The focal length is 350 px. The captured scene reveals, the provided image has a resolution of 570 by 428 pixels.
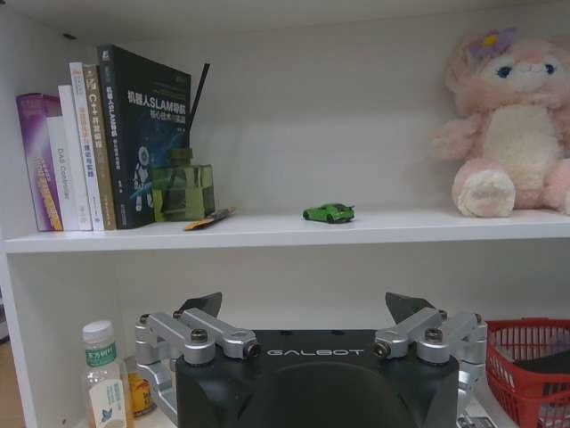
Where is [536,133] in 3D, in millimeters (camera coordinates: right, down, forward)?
(352, -120, 485)

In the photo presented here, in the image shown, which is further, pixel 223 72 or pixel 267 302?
pixel 267 302

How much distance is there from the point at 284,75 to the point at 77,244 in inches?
17.27

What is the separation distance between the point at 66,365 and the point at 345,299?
50.6cm

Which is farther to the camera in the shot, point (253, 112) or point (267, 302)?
point (267, 302)

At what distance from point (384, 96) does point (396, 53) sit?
7.4 cm

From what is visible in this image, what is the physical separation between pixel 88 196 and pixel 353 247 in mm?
457

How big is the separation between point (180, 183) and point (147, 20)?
269 mm

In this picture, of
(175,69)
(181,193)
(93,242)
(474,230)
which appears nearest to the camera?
(474,230)

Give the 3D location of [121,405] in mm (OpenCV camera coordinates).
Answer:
(-249, 284, 529)

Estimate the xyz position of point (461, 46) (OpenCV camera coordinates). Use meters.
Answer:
(0.291, -0.284, 0.570)

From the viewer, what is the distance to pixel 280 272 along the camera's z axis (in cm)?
69.5

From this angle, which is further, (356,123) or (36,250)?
(356,123)

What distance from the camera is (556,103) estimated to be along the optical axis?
49.6 cm

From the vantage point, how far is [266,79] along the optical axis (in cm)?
63.8

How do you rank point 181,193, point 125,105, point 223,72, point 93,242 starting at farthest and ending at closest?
1. point 223,72
2. point 181,193
3. point 125,105
4. point 93,242

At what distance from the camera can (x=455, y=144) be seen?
0.523 m

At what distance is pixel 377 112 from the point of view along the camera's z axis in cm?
62.6

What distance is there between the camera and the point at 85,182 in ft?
1.675

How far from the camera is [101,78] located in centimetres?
48.3

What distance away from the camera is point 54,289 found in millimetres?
569

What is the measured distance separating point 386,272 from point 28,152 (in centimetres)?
63.1

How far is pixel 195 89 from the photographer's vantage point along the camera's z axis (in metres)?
0.652
